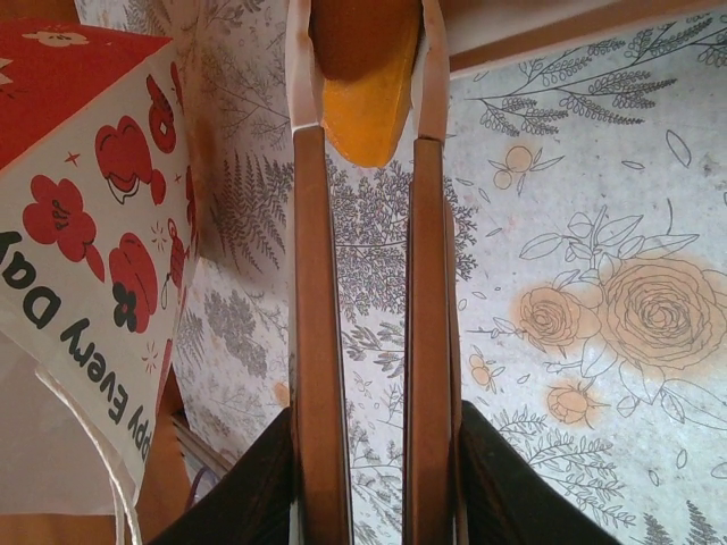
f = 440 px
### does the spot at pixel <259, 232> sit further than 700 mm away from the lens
No.

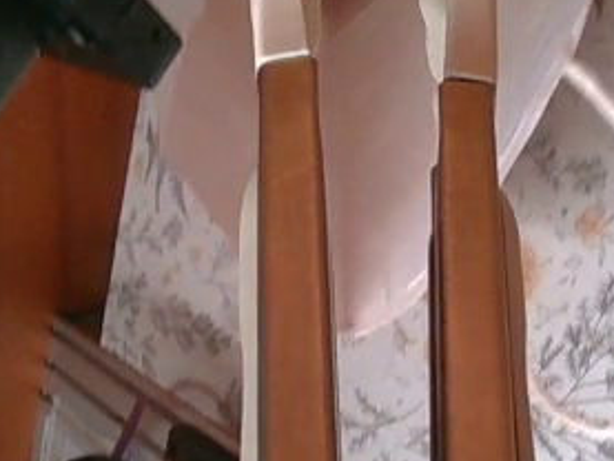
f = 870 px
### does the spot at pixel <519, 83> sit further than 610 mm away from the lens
No.

